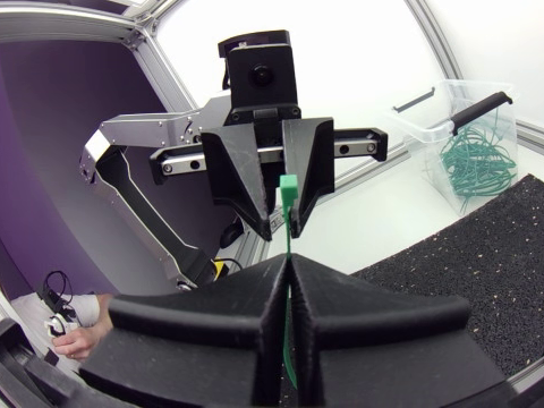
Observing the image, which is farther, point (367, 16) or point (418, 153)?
point (367, 16)

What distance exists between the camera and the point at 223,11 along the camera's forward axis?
571mm

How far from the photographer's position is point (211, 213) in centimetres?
208.4

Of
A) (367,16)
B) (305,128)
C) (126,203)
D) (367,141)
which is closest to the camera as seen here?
(305,128)

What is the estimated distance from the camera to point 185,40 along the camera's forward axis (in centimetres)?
61.9

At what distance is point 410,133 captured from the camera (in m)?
0.339

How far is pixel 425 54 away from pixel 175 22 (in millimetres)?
740

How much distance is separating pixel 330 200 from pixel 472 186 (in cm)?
42.4

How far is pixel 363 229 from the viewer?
20.11 inches

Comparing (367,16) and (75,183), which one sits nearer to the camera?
(367,16)

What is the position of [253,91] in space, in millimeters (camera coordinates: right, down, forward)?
(-18, -102, 219)

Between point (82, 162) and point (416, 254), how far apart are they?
23.22 inches

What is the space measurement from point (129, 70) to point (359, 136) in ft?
7.352

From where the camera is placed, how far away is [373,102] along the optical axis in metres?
0.629

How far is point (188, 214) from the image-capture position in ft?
6.245

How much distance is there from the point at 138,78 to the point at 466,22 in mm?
2242

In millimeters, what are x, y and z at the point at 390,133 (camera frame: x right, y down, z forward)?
(336, -201, 660)

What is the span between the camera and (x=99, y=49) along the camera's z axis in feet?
4.650

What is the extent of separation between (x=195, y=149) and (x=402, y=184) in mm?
518

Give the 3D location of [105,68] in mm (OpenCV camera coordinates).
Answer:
(-1305, -1007, 1475)

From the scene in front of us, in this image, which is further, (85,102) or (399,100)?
(85,102)

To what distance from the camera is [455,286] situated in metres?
0.253

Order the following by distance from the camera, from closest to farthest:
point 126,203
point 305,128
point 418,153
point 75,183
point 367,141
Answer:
point 305,128, point 367,141, point 126,203, point 418,153, point 75,183
